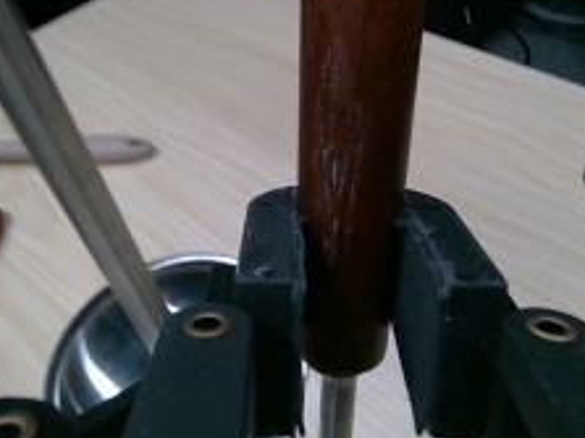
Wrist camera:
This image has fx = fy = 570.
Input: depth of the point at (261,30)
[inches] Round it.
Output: 22 inches
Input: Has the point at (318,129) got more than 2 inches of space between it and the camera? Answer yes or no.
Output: yes
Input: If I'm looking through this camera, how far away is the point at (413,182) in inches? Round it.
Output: 16 inches
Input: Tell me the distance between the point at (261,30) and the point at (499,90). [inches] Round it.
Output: 9 inches
